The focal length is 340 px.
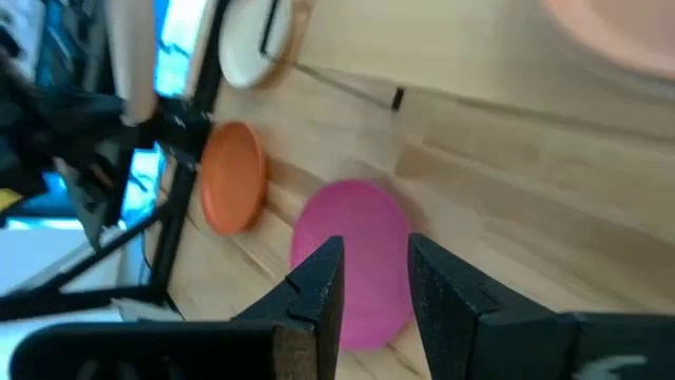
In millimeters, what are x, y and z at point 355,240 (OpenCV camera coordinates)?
(16, 61, 425)

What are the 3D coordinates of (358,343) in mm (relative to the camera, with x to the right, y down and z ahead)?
(17, 173, 386)

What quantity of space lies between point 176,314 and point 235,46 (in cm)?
57.4

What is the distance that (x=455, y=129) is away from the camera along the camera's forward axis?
0.355 m

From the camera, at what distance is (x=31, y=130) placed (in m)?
0.311

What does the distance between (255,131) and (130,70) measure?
0.879 ft

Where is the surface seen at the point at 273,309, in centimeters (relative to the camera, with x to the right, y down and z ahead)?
(-1.2, 2.1, 6.1)

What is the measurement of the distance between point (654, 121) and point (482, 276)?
127 millimetres

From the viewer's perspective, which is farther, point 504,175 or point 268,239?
point 268,239

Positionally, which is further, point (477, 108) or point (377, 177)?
point (377, 177)

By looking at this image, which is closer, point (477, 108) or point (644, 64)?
point (644, 64)

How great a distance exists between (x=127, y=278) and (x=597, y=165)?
929mm

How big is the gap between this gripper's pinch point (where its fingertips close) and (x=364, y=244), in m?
0.310

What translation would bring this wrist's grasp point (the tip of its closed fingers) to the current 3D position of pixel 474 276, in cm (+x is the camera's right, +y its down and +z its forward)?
(1.8, 0.0, -3.4)

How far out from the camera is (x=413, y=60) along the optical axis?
0.222m

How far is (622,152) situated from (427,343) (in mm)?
272

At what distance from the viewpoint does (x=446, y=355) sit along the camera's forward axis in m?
0.075

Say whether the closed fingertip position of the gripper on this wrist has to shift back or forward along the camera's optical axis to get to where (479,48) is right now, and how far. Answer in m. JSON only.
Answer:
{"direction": "forward", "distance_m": 0.084}

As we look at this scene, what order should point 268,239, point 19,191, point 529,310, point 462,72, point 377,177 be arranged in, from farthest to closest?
point 268,239
point 377,177
point 19,191
point 462,72
point 529,310

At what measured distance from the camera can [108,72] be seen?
0.833 metres

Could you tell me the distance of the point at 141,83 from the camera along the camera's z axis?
1.129ft

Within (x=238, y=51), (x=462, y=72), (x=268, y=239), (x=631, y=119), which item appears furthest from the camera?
(x=238, y=51)

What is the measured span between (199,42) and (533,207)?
0.754 meters

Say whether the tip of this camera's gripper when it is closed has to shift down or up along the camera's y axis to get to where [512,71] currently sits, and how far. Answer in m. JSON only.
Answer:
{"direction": "up", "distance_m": 0.082}

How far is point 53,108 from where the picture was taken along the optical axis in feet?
1.025

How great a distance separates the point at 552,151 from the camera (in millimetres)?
294

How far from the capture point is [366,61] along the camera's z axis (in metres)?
0.248
